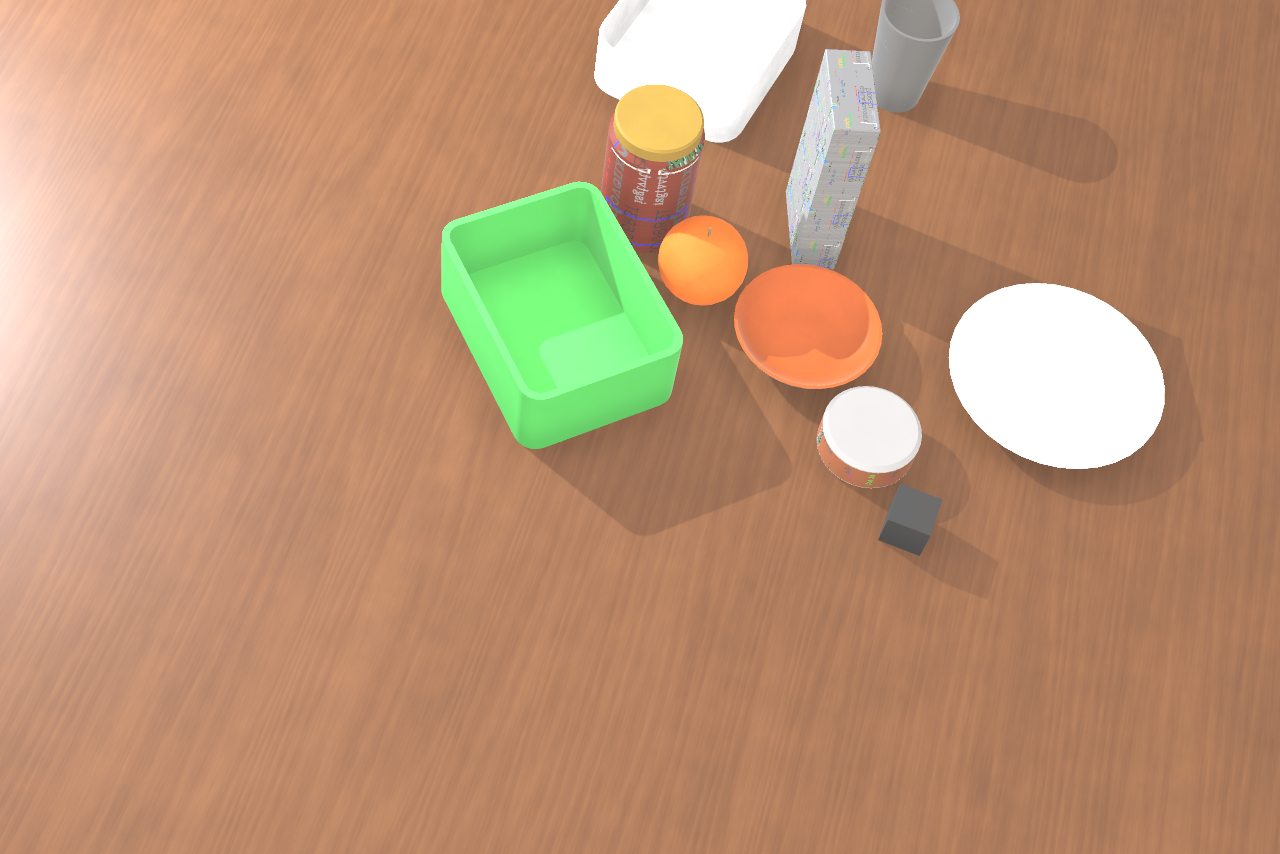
what depth is the bowl seen at (808, 326) at
[A] 4.15 meters
[B] 2.52 meters
[C] 0.93 meters
[D] 1.53 meters
=> D
what depth is the spot at pixel (56, 409) at
[A] 0.68 meters
[B] 1.41 meters
[C] 0.33 meters
=> B
what depth is the plate seen at (1056, 376) at
[A] 0.94 meters
[B] 1.53 meters
[C] 0.58 meters
=> B
what depth is the spot at pixel (653, 239) at
[A] 0.55 meters
[B] 0.92 meters
[C] 1.53 meters
=> C
what depth is the spot at pixel (485, 766) at
[A] 2.03 meters
[B] 1.29 meters
[C] 3.19 meters
[D] 5.02 meters
=> B
what depth is the spot at pixel (1104, 446) at
[A] 2.97 meters
[B] 1.48 meters
=> B
What's the camera depth reading for the spot at pixel (1011, 227)?
[A] 12.45 meters
[B] 3.19 meters
[C] 6.30 meters
[D] 1.61 meters
=> D
